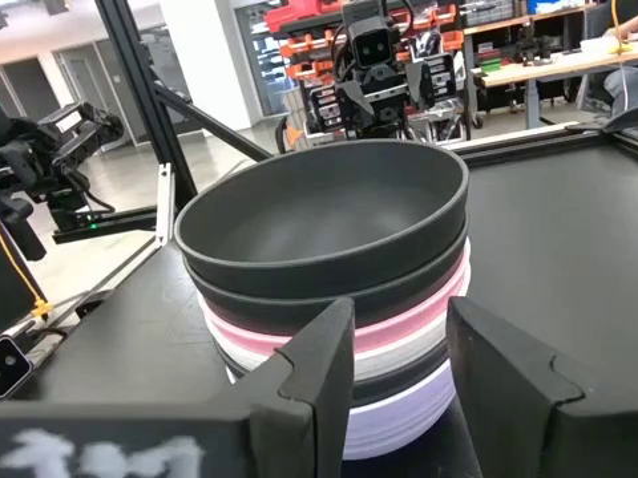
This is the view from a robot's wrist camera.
The surface at (319, 56) has a depth from the camera of 2.2 m.
The surface at (53, 31) lies at a distance from the surface at (319, 56) of about 3.7 m.
Between the surface at (168, 126) and the surface at (53, 31), the object deeper in the scene is the surface at (53, 31).
In terms of distance to the camera, between the surface at (265, 112) and the surface at (593, 251) the larger belongs to the surface at (265, 112).
The surface at (60, 201) has a depth from the camera of 0.8 m.
